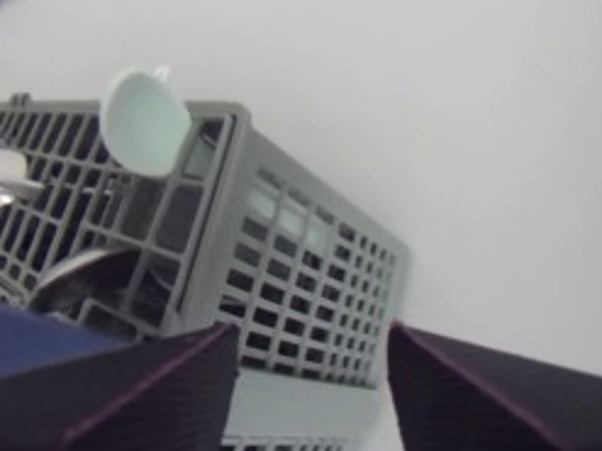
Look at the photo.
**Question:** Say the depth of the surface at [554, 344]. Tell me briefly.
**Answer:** Roughly 18.5 cm from the viewpoint.

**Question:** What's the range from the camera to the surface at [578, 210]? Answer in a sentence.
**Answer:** It's roughly 19.5 cm from the lens.

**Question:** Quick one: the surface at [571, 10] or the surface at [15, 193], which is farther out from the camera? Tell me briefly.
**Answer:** the surface at [571, 10]

